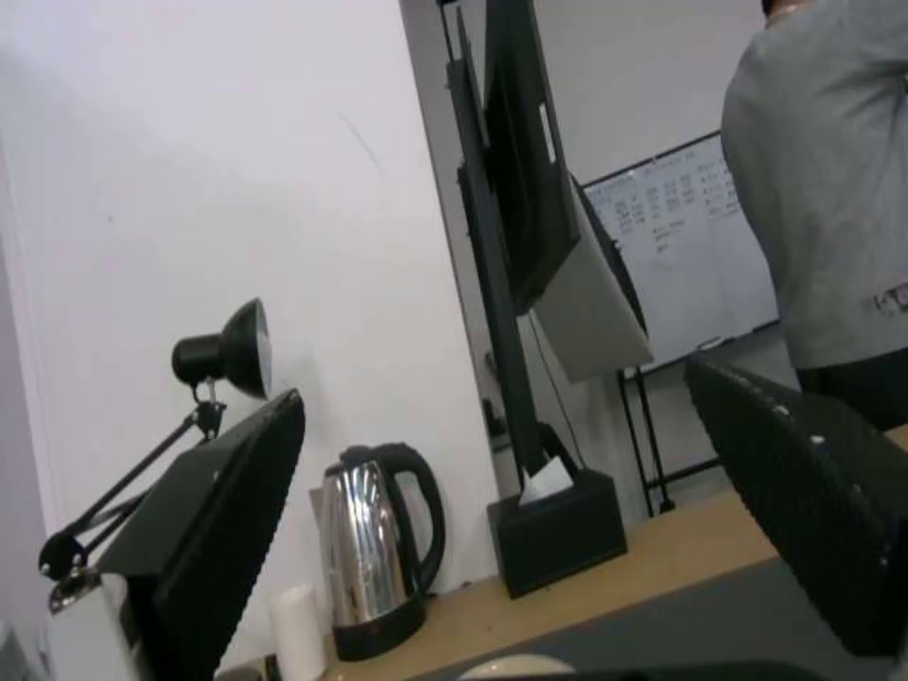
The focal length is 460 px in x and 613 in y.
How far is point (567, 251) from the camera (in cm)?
82.2
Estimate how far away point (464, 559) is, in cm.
83.4
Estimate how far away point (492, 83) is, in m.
1.009
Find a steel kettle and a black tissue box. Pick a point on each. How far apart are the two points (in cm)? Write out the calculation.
Steel kettle: at (376, 578), depth ≈ 69.1 cm
Black tissue box: at (553, 537), depth ≈ 72.4 cm
Gap in the image plane ≈ 27.6 cm
Depth gap = 72.4 − 69.1 = 3.3 cm
Distance = √(gap in the image plane² + depth gap²) = √(27.6² + 3.3²) = 27.8 cm
